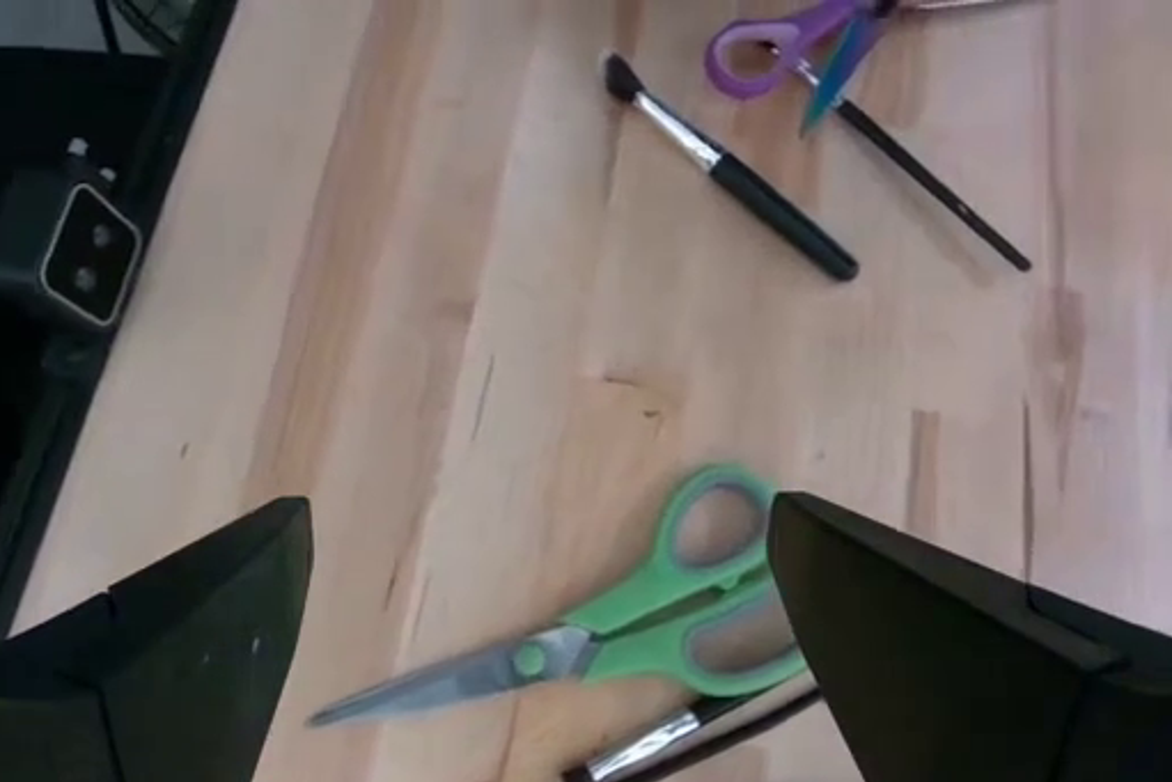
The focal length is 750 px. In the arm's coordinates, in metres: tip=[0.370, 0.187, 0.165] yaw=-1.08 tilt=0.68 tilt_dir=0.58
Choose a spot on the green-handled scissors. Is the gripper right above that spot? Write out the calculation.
Green-handled scissors: pixel (643, 624)
Where the gripper would land: (553, 603)
Error right in the image ≈ 0.031 m
Error up in the image ≈ -0.008 m
Image right, in the arm's axes = (cos(yaw), sin(yaw)) = (cos(-1.08), sin(-1.08)) = (0.471, -0.882)
Image up, in the arm's axes = (-sin(yaw), cos(yaw)) = (0.882, 0.471)
Move = error right × image right + error up × image up = 0.031 × (0.471, -0.882) + (-0.008) × (0.882, 0.471) = (0.008, -0.031) m
Goal = tip + move = (0.370, 0.187) + (0.008, -0.031) = (0.378, 0.156) m
Length of the move = √(0.008² + (-0.031)²) = 0.032 m
Lined up (within 0.02 m)? 0.032 ≥ 0.02, so no
